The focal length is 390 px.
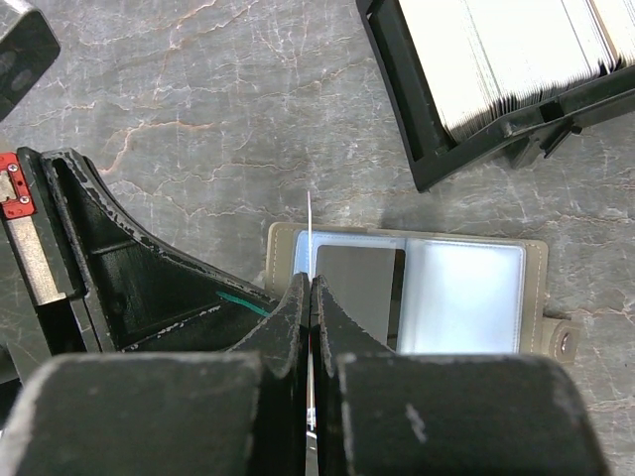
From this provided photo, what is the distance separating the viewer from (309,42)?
26.5cm

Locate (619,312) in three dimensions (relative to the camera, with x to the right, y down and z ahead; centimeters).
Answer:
(15.6, 3.8, 19.8)

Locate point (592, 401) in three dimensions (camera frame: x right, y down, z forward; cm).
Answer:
(14.4, 8.4, 19.9)

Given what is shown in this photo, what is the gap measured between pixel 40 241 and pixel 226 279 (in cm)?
7.2

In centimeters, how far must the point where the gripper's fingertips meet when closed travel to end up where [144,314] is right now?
6.8

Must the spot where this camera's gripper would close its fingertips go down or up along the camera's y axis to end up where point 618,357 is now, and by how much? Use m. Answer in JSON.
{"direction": "down", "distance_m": 0.043}

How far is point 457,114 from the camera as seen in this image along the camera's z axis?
0.577 feet

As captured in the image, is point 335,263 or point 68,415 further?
point 335,263

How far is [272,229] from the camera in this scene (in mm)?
193

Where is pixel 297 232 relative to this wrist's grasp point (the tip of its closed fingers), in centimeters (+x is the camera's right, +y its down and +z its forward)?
(-0.7, -2.1, 4.2)

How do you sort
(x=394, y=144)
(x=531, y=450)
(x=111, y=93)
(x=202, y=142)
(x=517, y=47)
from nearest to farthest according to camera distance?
(x=531, y=450) < (x=517, y=47) < (x=394, y=144) < (x=202, y=142) < (x=111, y=93)

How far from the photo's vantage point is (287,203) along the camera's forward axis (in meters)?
0.263

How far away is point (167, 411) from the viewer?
0.103 feet

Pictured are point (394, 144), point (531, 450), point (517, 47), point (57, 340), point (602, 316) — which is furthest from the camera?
point (394, 144)

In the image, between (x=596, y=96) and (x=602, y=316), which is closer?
(x=596, y=96)

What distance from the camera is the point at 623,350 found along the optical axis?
0.644 ft

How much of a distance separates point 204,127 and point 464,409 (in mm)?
292

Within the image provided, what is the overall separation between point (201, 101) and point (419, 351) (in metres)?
0.232

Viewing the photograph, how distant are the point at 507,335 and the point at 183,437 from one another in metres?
0.207

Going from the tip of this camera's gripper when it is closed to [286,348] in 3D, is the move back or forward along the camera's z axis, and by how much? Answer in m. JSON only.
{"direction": "back", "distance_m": 0.067}

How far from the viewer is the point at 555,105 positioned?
0.143 m

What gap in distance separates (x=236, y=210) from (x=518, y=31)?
0.194m

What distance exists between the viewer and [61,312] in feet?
0.433

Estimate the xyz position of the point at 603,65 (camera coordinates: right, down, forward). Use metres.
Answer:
(0.118, -0.071, 0.158)

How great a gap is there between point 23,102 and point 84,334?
336 mm

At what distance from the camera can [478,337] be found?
20.5 cm

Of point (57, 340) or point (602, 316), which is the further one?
point (602, 316)
